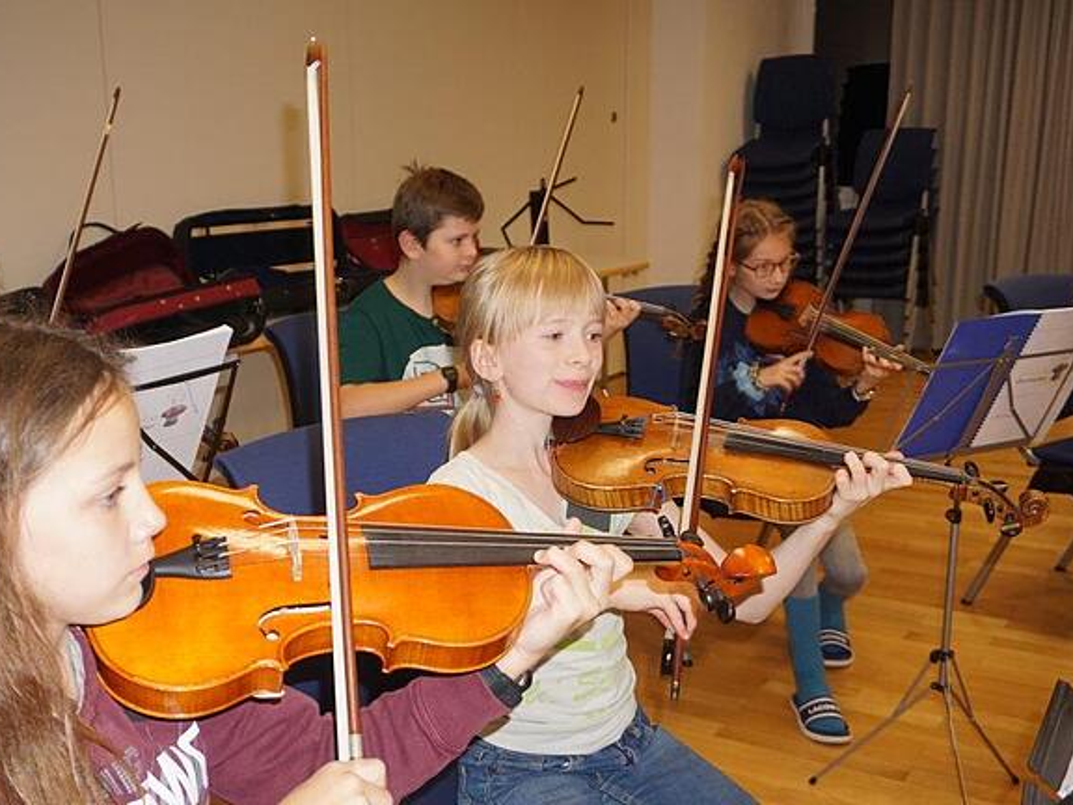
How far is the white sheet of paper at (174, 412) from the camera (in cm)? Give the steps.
Endpoints: (180, 338), (180, 479)
Actual size: about 26.6 cm
Size in pixels = 479 - 338 = 141 px
Focal length: about 1130 px
Distance from the camera = focal length * actual size / size in pixels = 1130 * 26.6 / 141 = 213.2 cm
